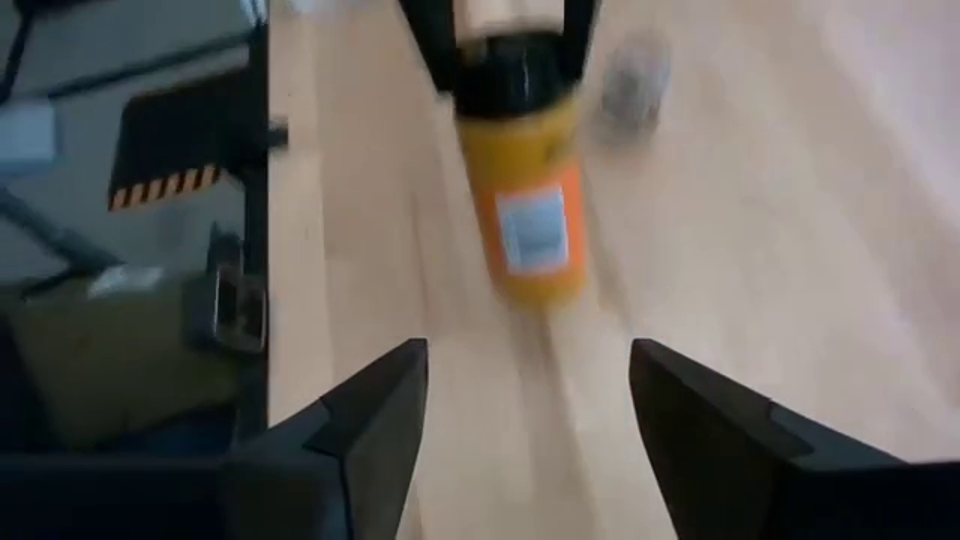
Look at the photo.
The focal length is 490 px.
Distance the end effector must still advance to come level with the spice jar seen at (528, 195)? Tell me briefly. 8.3 cm from the fingertips.
